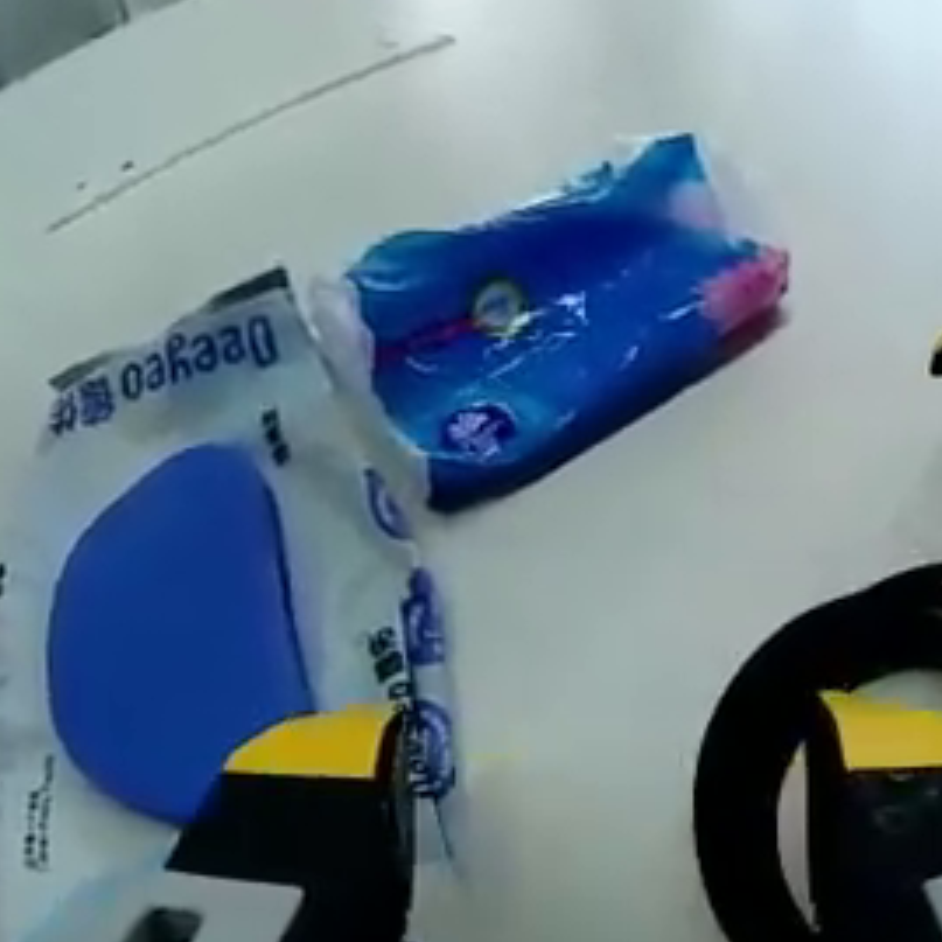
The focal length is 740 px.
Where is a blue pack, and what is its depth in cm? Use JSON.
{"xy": [551, 323], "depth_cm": 22.2}
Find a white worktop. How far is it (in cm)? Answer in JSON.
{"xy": [796, 96], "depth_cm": 36.4}
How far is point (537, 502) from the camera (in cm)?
19.1
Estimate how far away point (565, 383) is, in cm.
20.7
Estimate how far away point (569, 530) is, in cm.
18.4
